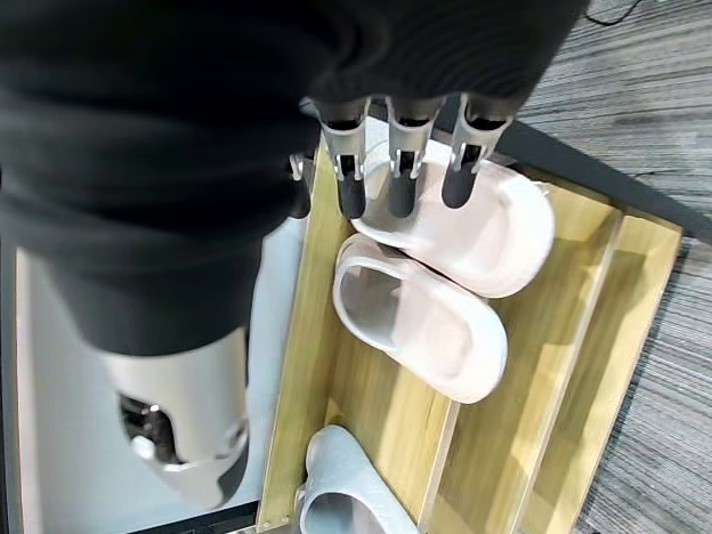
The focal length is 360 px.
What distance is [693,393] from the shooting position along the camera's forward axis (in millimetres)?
476

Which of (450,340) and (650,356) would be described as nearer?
(450,340)

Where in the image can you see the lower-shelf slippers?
(426,317)

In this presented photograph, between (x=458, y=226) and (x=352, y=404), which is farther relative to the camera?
(x=352, y=404)

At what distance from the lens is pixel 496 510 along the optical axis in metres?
0.441

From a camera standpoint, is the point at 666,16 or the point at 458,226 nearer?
the point at 458,226

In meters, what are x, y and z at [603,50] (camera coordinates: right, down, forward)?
(0.396, -0.347, 0.608)

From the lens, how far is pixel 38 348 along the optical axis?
30.4 centimetres

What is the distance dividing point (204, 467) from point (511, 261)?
22.3 cm

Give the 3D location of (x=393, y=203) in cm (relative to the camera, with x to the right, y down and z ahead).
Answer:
(1.9, -3.3, 18.9)

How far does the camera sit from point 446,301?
275 mm

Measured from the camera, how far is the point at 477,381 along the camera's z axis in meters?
0.253

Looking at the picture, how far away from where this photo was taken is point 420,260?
30.7 cm

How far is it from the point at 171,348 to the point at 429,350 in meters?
0.269

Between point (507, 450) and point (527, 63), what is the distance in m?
0.486

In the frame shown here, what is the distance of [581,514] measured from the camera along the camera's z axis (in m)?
0.560

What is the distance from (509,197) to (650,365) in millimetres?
458

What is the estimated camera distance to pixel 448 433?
322 mm
